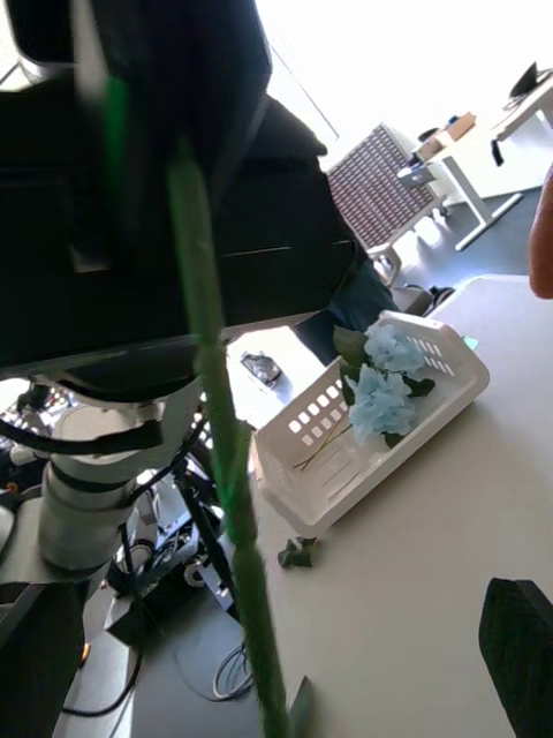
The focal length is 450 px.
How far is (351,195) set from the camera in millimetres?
4292

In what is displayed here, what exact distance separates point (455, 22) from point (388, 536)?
3230mm

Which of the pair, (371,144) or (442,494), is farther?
(371,144)

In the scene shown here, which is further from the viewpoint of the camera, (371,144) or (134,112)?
(371,144)

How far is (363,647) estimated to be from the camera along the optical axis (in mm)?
491

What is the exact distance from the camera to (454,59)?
287.1cm

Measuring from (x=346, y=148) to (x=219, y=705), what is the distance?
4.299 metres

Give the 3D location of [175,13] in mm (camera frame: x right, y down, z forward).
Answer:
(-12, -45, 56)

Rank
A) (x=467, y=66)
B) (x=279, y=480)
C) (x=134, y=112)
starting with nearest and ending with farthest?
(x=134, y=112)
(x=279, y=480)
(x=467, y=66)

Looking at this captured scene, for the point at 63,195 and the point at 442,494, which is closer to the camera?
the point at 63,195

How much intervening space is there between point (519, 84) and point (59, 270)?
2.971 metres

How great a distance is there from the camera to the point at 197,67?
6.0cm

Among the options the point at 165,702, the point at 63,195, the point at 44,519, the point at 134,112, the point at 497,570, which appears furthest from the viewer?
the point at 165,702

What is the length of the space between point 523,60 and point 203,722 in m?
3.533

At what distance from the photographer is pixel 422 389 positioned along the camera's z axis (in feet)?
2.487

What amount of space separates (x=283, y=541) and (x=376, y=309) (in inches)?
28.39

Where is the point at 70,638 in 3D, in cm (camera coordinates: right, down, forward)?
(-4.4, 5.9, 9.9)

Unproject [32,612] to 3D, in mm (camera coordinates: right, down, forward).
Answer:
(-46, 47, 87)

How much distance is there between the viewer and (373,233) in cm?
435.4

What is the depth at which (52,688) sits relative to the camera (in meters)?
0.090

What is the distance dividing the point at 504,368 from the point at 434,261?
3188mm

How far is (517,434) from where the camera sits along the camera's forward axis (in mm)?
567

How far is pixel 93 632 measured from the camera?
273.2 centimetres
